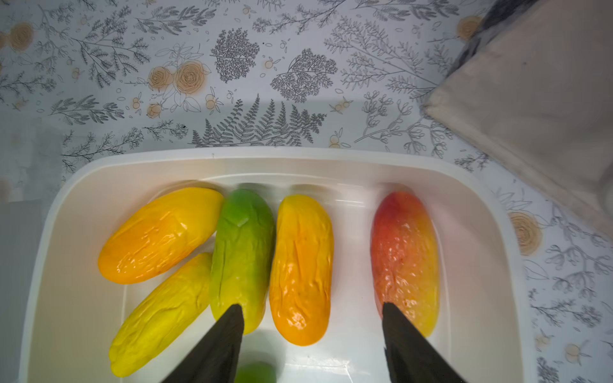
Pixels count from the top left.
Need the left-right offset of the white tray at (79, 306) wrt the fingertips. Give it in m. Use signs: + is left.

+0.21

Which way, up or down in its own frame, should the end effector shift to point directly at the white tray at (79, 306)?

down

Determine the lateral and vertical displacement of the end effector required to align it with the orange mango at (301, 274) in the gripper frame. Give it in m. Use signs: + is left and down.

+0.01, +0.04

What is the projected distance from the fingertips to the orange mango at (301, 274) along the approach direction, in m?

0.06

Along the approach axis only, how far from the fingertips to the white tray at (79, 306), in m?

0.07

